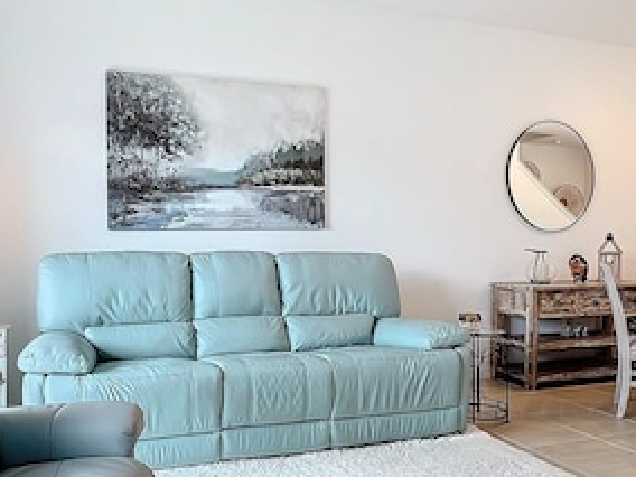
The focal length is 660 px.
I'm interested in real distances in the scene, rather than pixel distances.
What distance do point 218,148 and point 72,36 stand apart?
110cm

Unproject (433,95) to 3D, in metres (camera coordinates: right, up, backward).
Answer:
(0.83, 1.05, -4.92)

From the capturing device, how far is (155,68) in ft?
13.4

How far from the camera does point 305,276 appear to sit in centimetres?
403

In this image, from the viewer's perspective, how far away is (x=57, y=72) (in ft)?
12.6

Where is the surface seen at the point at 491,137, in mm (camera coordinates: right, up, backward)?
(1307, 768, -5136)

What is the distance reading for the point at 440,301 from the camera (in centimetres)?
495

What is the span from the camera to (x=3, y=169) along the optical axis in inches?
147

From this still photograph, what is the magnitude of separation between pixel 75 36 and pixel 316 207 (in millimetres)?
1865

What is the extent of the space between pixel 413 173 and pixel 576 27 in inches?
69.4

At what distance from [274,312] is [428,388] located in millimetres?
982

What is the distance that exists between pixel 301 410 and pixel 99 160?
1942 millimetres

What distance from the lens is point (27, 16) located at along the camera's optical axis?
378 cm

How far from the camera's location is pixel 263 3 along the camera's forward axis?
4367mm

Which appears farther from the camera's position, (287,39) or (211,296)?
(287,39)

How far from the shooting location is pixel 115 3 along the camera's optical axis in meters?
3.98

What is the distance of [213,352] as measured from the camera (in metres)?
3.56

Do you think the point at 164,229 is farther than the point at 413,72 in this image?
No

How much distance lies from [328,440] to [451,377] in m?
0.78

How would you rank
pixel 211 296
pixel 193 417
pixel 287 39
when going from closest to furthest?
pixel 193 417
pixel 211 296
pixel 287 39

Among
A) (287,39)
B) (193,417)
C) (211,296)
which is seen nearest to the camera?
(193,417)

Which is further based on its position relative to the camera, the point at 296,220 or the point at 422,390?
the point at 296,220

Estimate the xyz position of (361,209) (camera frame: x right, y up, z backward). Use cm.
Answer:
(29, 20, -464)
